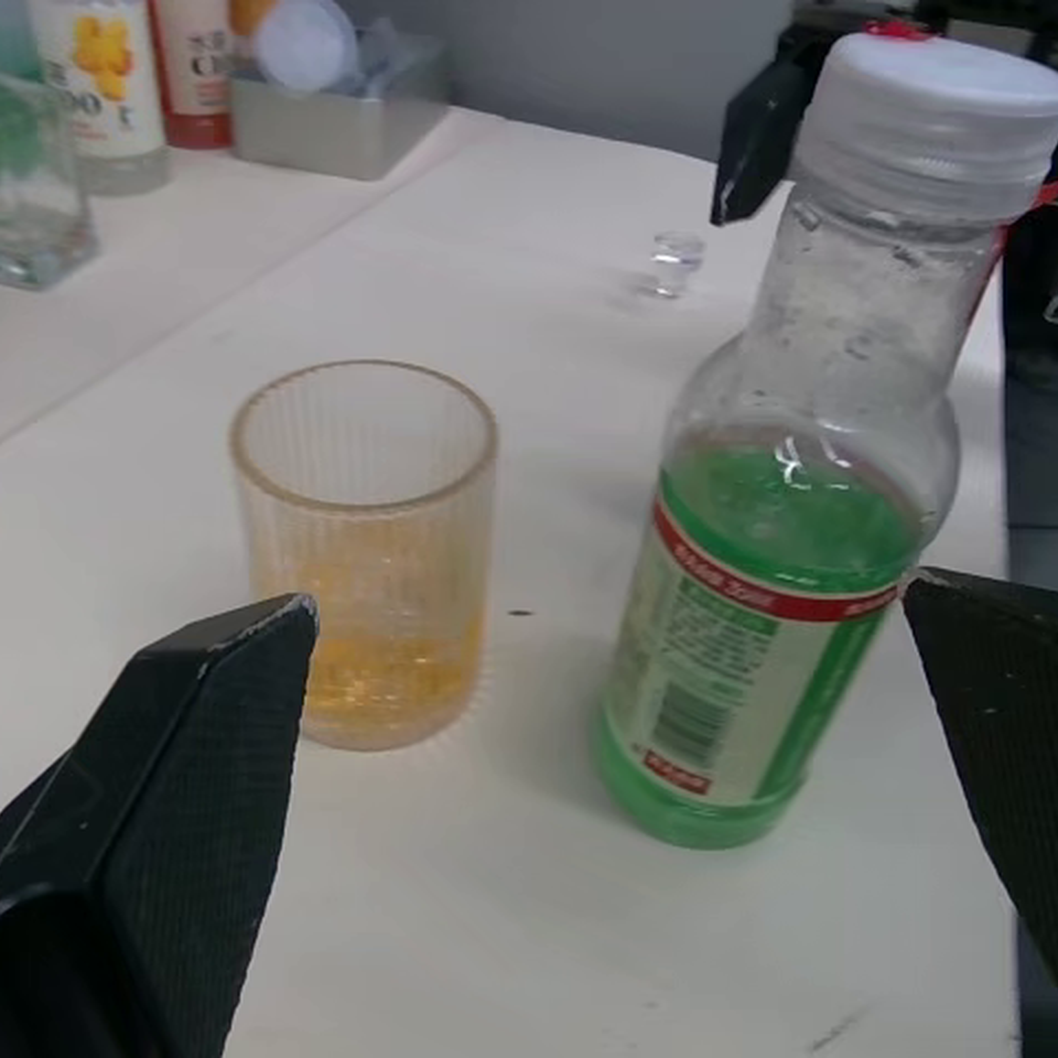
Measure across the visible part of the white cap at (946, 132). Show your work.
Physical size: about 3.8 cm
Edge pixels: (814, 99), (1049, 158)
Size in the image = sqrt((1049 - 814)^2 + (158 - 99)^2) = 242 px
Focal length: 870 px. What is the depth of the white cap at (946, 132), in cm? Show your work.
Distance = focal length * physical size / size in the image = 870 * 3.8 / 242 = 13.7 cm
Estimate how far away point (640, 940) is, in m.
0.219
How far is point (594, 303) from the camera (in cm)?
48.0
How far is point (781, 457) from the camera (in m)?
0.171
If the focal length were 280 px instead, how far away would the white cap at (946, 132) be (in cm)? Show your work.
Distance = focal length * physical size / size in the image = 280 * 3.8 / 242 = 4.4 cm
